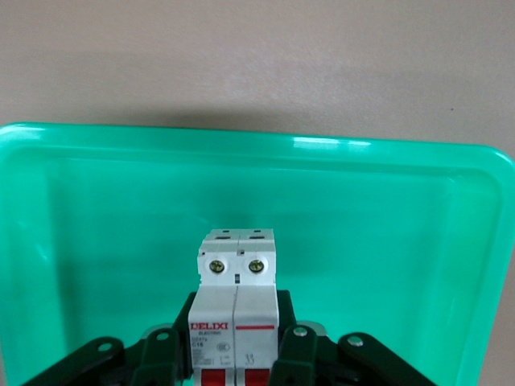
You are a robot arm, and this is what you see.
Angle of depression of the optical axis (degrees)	76°
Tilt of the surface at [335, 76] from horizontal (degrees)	0°
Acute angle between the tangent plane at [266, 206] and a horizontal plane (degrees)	0°
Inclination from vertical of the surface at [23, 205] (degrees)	19°
